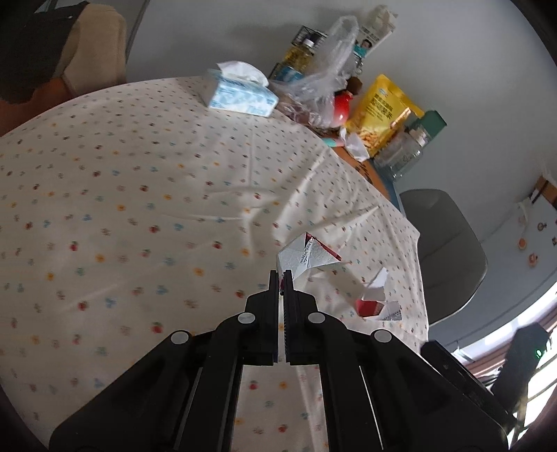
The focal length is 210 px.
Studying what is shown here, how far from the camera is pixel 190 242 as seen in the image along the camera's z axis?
0.167 metres

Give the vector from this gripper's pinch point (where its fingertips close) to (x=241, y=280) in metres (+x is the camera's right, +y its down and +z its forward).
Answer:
(-0.030, 0.013, 0.040)

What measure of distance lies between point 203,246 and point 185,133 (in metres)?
0.171

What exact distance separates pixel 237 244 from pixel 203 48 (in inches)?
46.92

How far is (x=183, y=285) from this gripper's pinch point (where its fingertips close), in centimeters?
7.1

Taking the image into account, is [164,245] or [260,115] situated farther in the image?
[260,115]

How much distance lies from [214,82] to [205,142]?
14.0cm

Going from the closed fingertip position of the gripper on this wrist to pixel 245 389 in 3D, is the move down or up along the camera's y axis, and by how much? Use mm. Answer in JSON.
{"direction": "down", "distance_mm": 82}

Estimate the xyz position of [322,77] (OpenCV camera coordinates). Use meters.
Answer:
(0.119, -0.397, 0.477)

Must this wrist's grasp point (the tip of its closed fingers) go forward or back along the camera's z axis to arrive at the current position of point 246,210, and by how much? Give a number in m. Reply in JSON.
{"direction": "forward", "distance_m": 0.091}

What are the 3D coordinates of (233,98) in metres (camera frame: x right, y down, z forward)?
(-0.081, -0.222, 0.330)

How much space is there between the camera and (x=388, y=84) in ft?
1.728

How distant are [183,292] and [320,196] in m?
0.246

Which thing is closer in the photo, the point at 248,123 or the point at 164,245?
the point at 164,245

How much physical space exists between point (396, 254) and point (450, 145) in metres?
0.765

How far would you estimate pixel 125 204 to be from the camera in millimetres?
150

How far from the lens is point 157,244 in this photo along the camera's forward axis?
149 millimetres

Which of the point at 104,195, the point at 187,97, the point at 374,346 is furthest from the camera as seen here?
the point at 187,97

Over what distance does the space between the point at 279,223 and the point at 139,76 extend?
1.555 meters

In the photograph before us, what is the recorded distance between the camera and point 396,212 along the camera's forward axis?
1.614 ft

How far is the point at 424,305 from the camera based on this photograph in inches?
12.64

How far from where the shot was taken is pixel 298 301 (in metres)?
0.093

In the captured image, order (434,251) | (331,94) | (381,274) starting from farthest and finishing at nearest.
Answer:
(434,251), (331,94), (381,274)

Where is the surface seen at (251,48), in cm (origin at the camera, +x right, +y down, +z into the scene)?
(-12.8, -83.0, 76.6)

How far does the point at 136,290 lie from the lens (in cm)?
12.0

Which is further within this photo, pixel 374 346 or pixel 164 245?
pixel 164 245

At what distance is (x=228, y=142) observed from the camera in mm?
289
